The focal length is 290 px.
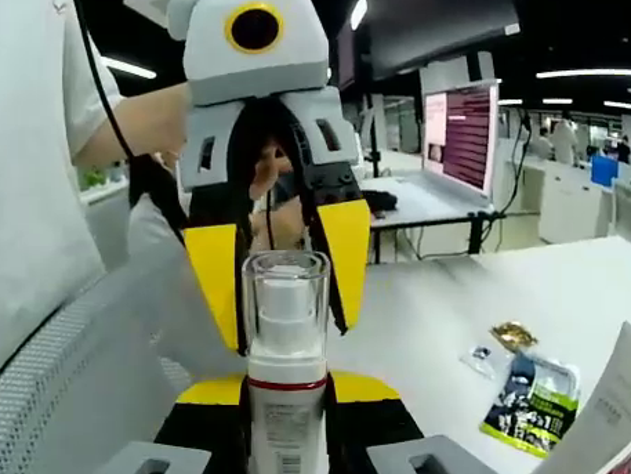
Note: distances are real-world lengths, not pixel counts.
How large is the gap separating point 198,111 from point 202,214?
0.242 ft

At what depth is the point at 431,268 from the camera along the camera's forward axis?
1.901ft

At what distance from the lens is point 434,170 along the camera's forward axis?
723 mm

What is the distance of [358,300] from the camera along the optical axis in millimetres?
103

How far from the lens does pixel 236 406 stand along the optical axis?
3.03 inches

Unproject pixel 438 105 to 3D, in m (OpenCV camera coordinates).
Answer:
(0.322, -0.337, 0.654)

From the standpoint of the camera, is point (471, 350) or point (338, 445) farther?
point (471, 350)

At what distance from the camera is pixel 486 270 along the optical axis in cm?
54.9

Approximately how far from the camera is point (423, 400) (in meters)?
0.277

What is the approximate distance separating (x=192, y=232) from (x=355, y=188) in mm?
68

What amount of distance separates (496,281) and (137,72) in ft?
16.244

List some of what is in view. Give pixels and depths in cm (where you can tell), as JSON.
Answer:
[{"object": "monitor", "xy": [461, 136], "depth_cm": 56.6}, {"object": "white tube", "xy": [606, 412]}, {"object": "clear-capped pump bottle", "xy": [286, 383]}, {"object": "white table", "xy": [460, 308], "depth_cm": 43.4}, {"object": "gold wrapper", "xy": [511, 335], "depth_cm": 35.0}, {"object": "green-and-black sachet", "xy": [525, 401]}]

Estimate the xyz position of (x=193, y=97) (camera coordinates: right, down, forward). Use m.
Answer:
(-0.066, -0.079, 0.139)

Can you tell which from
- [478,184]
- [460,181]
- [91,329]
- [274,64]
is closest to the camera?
[274,64]

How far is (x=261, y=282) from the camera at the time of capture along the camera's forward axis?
8.7 centimetres

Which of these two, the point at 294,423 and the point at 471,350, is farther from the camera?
the point at 471,350

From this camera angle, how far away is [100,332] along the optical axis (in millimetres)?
169

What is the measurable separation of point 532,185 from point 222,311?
3.762 m
